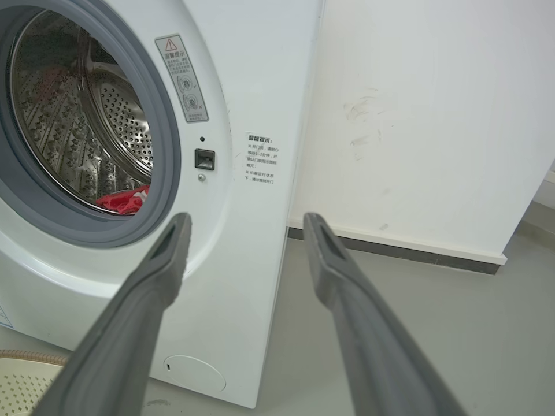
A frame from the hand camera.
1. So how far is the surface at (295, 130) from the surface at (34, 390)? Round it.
Around 0.59 m.
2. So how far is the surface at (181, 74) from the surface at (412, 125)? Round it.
Around 0.71 m.
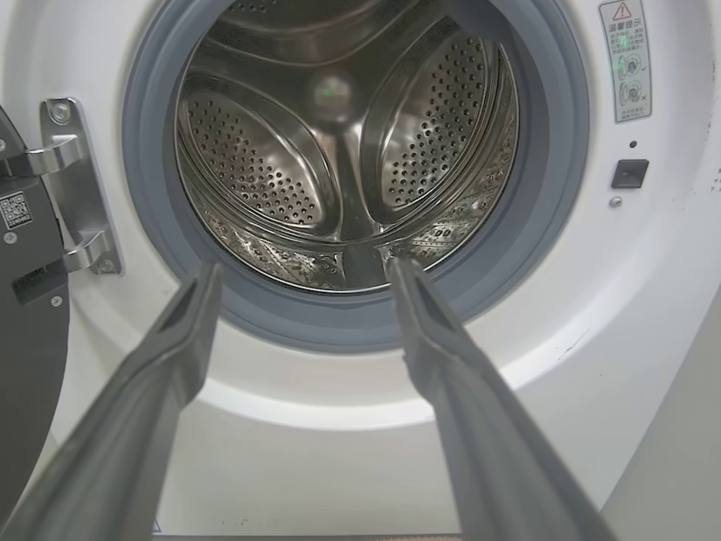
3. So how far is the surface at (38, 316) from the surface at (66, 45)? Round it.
Around 0.19 m.
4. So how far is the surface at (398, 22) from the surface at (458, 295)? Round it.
Around 0.43 m.
